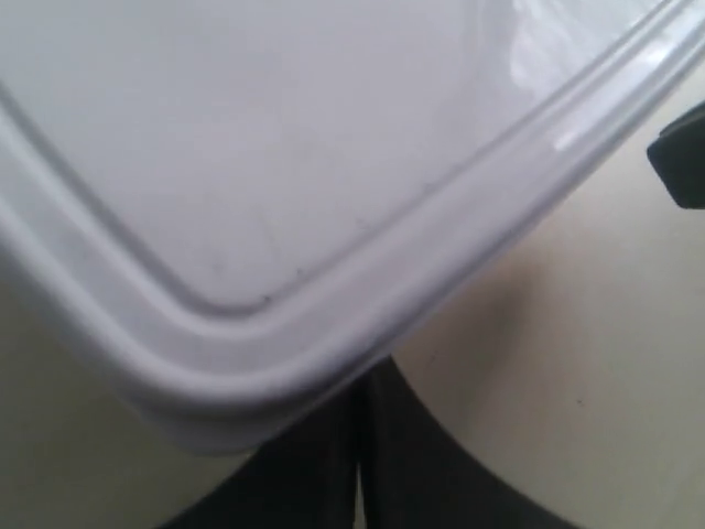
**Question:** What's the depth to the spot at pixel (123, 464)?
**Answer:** 0.124 m.

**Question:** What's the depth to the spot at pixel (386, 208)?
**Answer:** 0.094 m.

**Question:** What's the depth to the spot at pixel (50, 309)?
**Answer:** 0.076 m.

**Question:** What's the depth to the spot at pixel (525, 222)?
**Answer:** 0.101 m.

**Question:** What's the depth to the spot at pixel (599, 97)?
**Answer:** 0.114 m.

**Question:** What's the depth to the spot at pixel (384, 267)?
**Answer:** 0.090 m.

